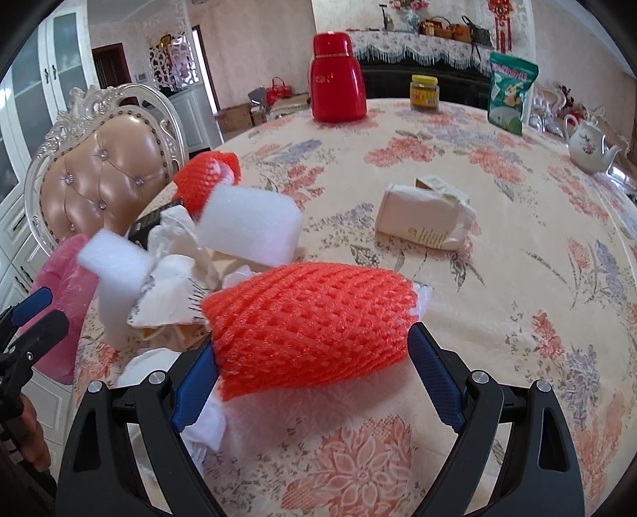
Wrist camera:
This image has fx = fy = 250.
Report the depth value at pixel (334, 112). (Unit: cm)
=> 49.4 centimeters
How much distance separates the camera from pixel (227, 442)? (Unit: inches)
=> 4.8 inches
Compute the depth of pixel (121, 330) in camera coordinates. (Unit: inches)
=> 6.2 inches
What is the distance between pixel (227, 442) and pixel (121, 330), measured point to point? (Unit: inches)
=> 5.3 inches
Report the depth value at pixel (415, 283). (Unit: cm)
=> 19.3 centimeters
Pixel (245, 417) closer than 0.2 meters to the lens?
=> yes
